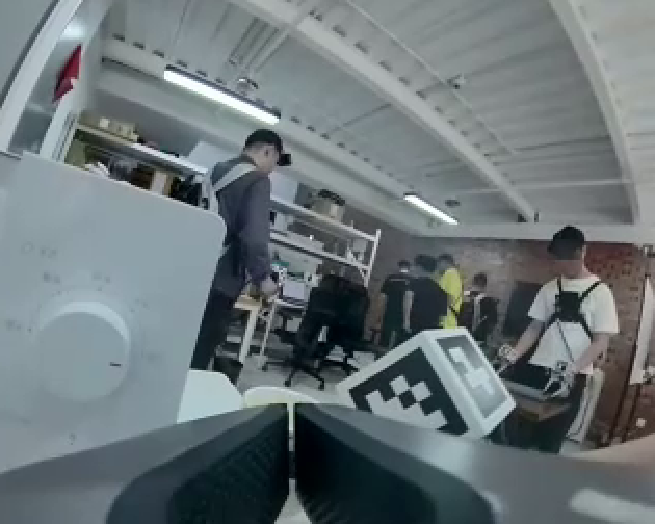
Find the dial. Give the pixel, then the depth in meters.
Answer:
(82, 348), 0.098 meters

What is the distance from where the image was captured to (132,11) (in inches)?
77.66

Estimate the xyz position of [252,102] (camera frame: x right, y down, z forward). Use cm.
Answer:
(-66.6, -145.6, 261.5)

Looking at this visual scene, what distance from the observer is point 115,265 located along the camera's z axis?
115 millimetres

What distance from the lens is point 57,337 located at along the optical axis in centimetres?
9.4

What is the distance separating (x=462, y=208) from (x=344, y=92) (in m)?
2.511

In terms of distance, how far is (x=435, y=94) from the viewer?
2516 millimetres

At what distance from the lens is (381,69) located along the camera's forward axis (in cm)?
229.8

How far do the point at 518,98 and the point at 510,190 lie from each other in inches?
61.26

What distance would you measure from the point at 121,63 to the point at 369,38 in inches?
104.62

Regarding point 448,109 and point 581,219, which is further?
point 581,219

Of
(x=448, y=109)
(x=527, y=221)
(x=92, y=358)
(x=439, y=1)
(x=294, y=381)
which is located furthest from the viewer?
(x=527, y=221)

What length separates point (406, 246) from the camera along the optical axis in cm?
464.6

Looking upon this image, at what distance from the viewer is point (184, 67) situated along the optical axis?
2785 millimetres

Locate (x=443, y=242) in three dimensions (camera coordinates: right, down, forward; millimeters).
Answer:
(1696, -285, 4453)

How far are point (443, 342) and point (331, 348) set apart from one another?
3098 mm

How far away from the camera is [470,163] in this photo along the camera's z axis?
10.136 feet
